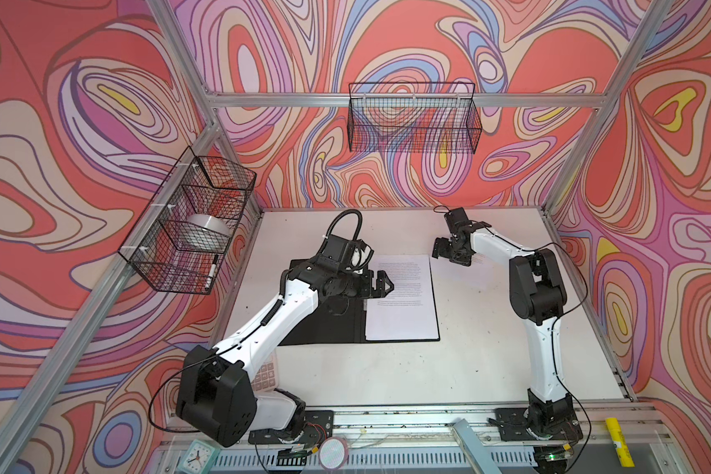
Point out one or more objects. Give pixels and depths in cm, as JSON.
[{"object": "white tape roll in basket", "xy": [210, 222], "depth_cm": 73.9}, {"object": "grey metal bar front", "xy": [464, 431], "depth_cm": 71.2}, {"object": "pink tape roll", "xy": [330, 448], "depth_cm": 67.5}, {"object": "green alarm clock", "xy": [198, 453], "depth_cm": 69.2}]
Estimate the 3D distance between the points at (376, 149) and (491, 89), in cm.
41.3
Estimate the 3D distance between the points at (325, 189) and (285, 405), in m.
0.80
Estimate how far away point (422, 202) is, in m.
1.26
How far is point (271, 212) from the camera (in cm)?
125.3
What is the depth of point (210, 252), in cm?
75.9
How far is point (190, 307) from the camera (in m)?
0.86
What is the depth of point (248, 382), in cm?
42.0
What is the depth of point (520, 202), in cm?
128.6
